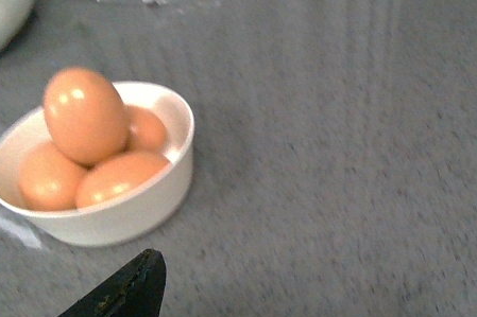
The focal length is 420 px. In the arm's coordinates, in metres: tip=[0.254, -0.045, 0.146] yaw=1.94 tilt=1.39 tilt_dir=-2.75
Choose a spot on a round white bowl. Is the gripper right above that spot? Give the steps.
Round white bowl: at (112, 214)
Where the gripper would land: below the picture
Offset right in the picture: about -0.106 m
Offset up in the picture: about 0.086 m
Picture right, in the arm's axes = (cos(yaw), sin(yaw)) = (cos(1.94), sin(1.94)) = (-0.361, 0.933)
Picture up, in the arm's axes = (-sin(yaw), cos(yaw)) = (-0.933, -0.361)
Move = offset right * picture right + offset up * picture up = -0.106 * (-0.361, 0.933) + 0.086 * (-0.933, -0.361) = (-0.042, -0.130) m
New position = tip + move = (0.254, -0.045) + (-0.042, -0.130) = (0.212, -0.175) m
Length of the move = sqrt((-0.042)^2 + (-0.130)^2) = 0.137 m
Lined up (within 0.02 m)? 0.137 >= 0.02, so no
